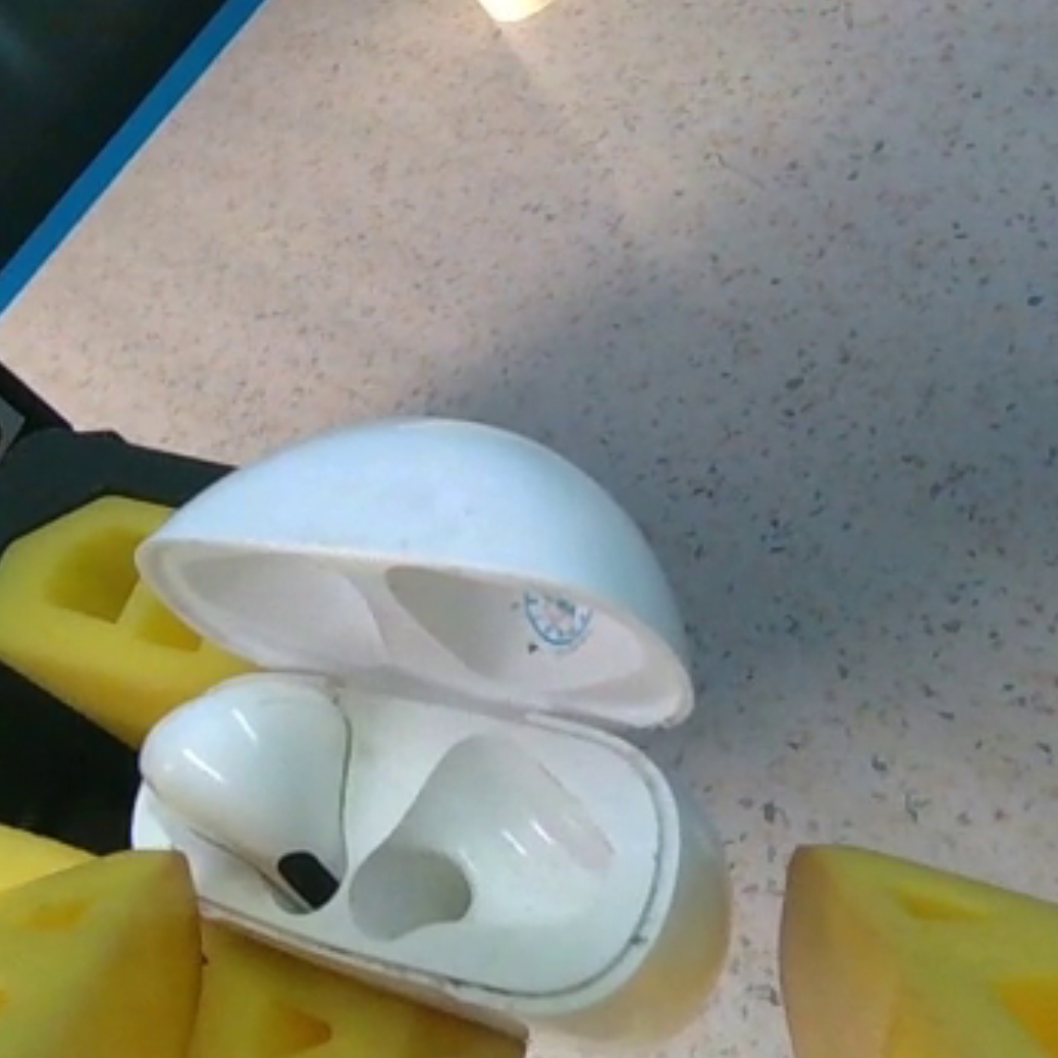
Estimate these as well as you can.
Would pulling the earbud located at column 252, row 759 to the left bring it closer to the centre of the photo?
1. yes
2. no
2
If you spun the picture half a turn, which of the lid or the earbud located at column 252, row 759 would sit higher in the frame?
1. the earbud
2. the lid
1
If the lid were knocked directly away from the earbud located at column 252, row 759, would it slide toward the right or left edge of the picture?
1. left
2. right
2
